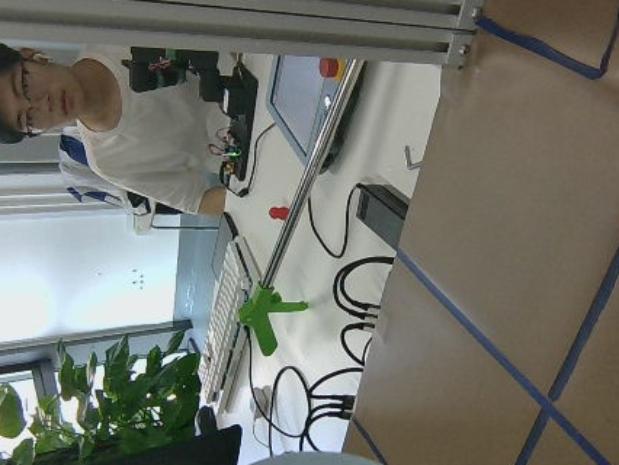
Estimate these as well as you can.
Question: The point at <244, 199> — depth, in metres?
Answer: 1.289 m

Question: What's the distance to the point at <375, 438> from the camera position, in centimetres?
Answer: 77.7 cm

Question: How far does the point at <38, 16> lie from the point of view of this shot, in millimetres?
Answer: 427 mm

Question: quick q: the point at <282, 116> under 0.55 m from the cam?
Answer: no

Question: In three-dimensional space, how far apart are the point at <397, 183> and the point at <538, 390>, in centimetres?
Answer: 35.6 cm

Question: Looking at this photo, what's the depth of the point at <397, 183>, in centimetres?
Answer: 83.0 cm

